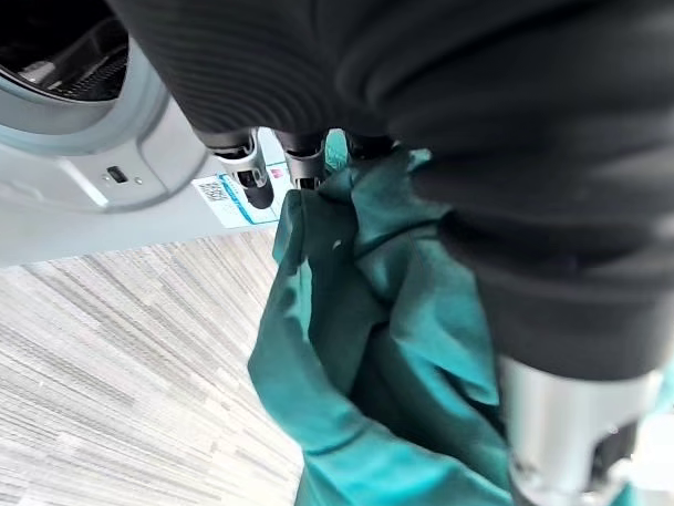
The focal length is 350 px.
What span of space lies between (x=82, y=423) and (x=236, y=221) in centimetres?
56.6

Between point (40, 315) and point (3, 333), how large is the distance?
0.058 metres

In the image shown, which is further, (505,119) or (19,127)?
(19,127)

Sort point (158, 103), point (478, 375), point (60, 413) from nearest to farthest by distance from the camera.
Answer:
1. point (478, 375)
2. point (158, 103)
3. point (60, 413)

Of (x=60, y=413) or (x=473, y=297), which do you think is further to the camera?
(x=60, y=413)

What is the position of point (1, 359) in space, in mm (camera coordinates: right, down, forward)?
(-524, 167, 536)

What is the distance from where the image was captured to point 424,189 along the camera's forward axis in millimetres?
70

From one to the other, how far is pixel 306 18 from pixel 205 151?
0.286m

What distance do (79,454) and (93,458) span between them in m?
0.032

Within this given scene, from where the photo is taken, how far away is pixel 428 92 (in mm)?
56

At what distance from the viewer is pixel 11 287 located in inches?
22.08

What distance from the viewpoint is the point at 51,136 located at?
321 millimetres

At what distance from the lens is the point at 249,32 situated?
0.065m

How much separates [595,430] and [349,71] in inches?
3.42

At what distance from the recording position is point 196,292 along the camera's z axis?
0.917 meters

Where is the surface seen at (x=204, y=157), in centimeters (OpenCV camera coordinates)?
(-12.1, -8.6, 32.2)

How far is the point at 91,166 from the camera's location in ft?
1.118

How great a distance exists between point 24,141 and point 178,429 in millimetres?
737

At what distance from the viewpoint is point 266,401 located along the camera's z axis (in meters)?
0.134

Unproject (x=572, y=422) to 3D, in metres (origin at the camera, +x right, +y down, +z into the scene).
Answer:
(0.049, 0.035, 0.069)

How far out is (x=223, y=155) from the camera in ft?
0.424

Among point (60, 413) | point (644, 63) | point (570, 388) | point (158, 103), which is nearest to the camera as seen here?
point (644, 63)

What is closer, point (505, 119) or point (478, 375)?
point (505, 119)
